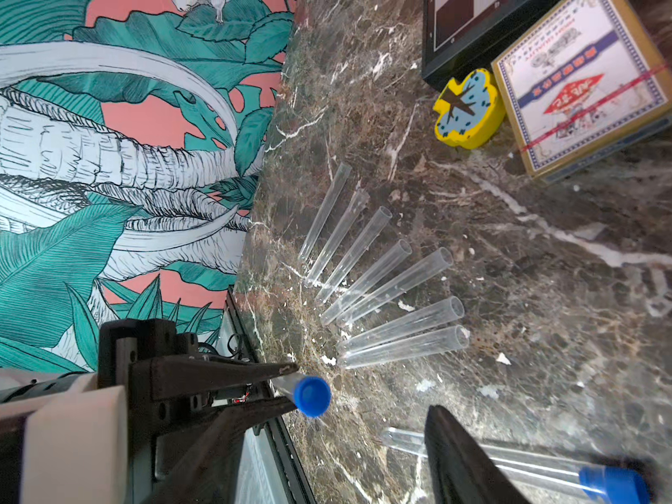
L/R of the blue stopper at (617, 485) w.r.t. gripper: right
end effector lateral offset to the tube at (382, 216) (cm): right by 5.0
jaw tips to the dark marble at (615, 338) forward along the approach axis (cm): 4.6
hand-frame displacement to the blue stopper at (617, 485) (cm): right by 12.5 / down by 4.9 / forward by 0.7
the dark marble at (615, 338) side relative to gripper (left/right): right
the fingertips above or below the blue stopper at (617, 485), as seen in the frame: above
